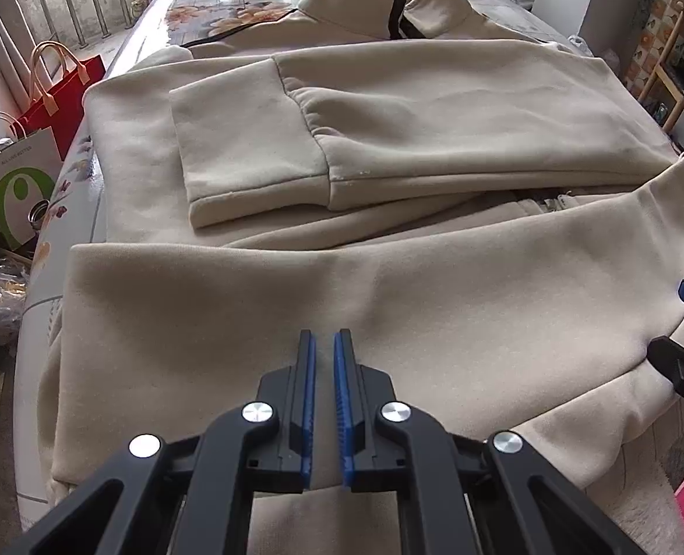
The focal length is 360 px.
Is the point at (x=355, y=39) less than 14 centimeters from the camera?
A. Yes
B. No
B. No
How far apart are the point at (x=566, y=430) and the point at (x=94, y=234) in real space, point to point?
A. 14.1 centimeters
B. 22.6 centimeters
B. 22.6 centimeters
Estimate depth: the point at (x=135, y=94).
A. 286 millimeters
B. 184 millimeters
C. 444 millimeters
B. 184 millimeters
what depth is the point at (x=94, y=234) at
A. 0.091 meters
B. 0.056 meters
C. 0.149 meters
C. 0.149 meters
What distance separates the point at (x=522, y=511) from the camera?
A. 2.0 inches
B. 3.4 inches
A. 2.0 inches
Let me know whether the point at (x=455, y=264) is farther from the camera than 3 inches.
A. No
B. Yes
B. Yes
